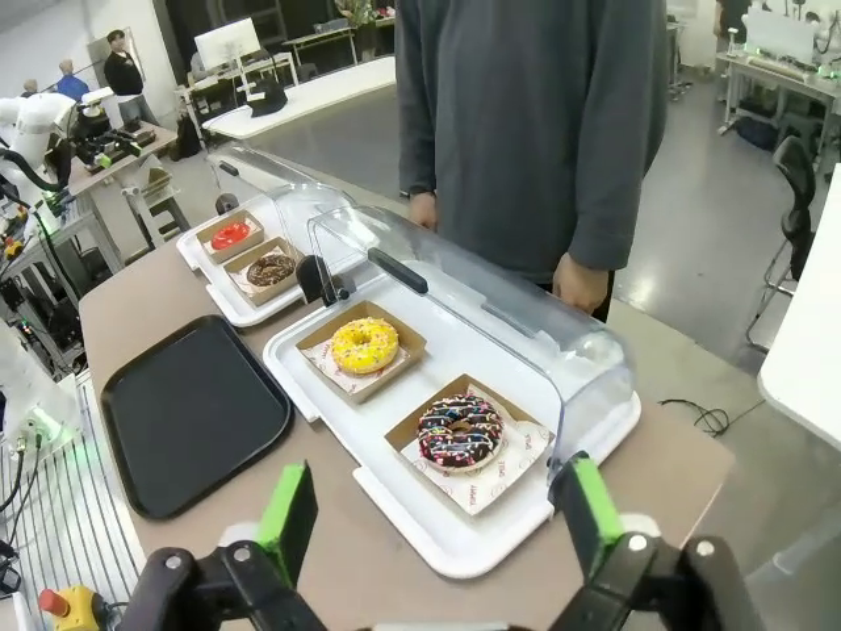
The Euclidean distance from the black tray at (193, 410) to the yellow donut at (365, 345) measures 0.278 metres.
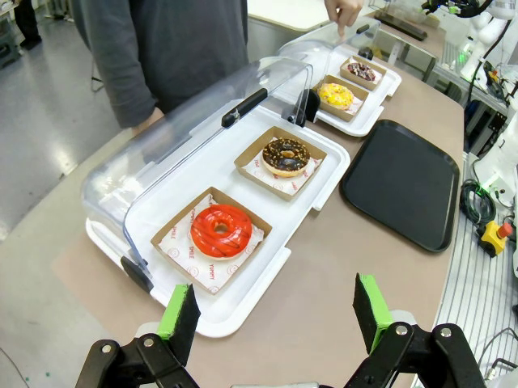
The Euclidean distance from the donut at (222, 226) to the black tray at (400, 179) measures 0.414 metres.
